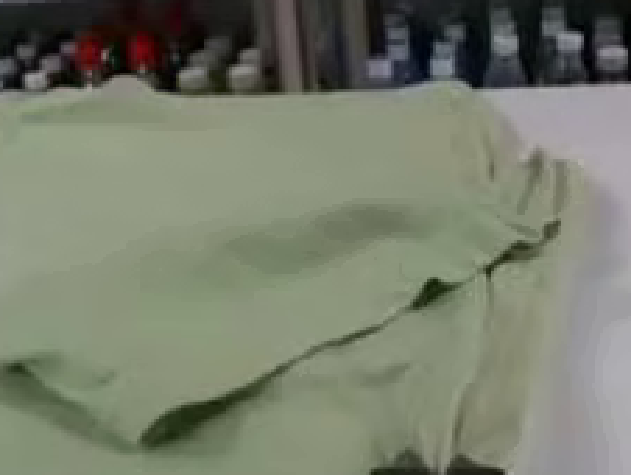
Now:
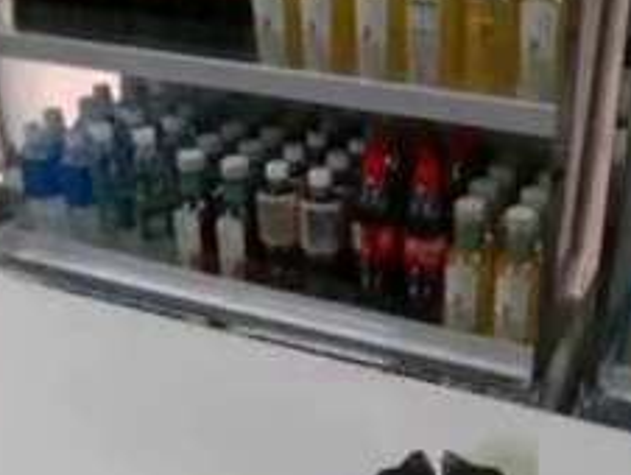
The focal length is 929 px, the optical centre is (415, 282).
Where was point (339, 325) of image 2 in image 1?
hidden
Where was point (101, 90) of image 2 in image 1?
out of view
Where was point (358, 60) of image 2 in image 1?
out of view
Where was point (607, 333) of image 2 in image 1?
hidden
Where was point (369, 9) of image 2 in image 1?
out of view
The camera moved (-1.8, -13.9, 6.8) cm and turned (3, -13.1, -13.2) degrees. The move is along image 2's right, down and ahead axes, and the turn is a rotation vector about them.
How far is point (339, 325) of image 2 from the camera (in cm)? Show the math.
Match in image 1: hidden, so can't triangulate
Estimated depth ≈ 129.9 cm
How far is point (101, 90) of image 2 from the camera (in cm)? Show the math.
Match in image 1: out of view, so can't triangulate
Estimated depth ≈ 158.0 cm
